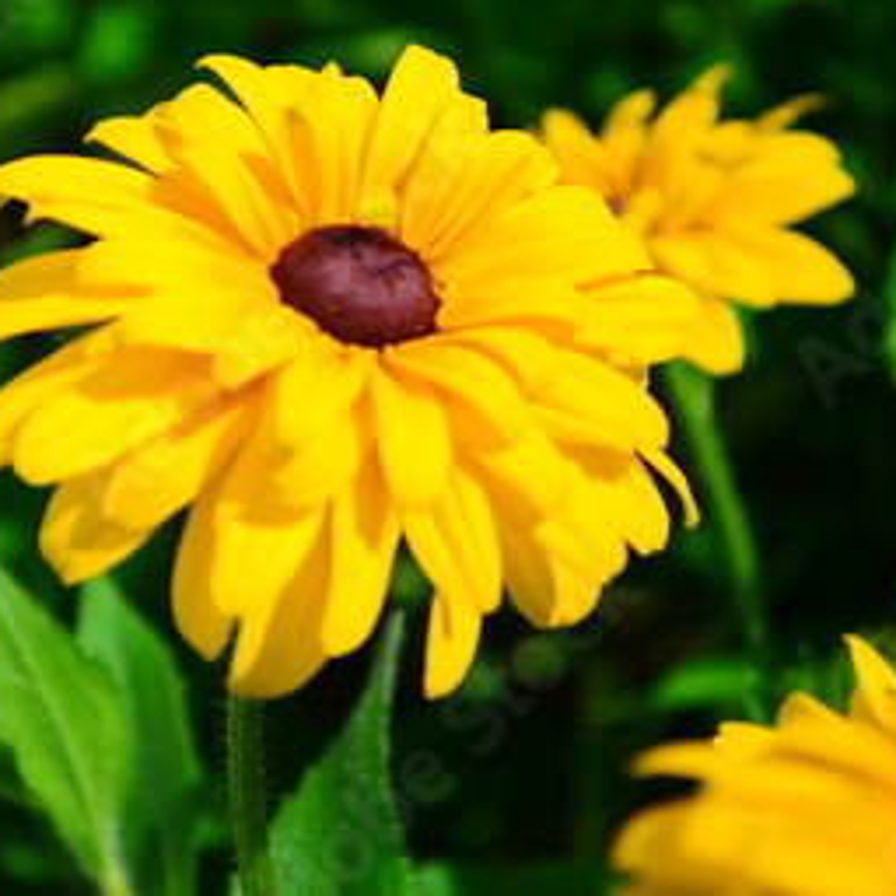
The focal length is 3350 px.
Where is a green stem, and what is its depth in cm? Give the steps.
Position in the image: (726, 519)
Edges: (680, 362), (764, 719)
Apparent size = sqrt((764 - 680)^2 + (719 - 362)^2) = 367 px
True size: about 5.7 cm
Depth = focal length * true size / apparent size = 3350 * 5.7 / 367 = 52.0 cm
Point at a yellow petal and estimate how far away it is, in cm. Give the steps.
Position in the image: (554, 243)
Edges: (449, 267), (635, 239)
Apparent size = sqrt((635 - 449)^2 + (267 - 239)^2) = 188 px
True size: about 2.4 cm
Depth = focal length * true size / apparent size = 3350 * 2.4 / 188 = 42.8 cm
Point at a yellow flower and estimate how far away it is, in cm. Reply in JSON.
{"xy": [334, 365], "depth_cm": 40.0}
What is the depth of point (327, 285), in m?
0.41
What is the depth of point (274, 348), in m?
0.40
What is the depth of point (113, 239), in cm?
41.0
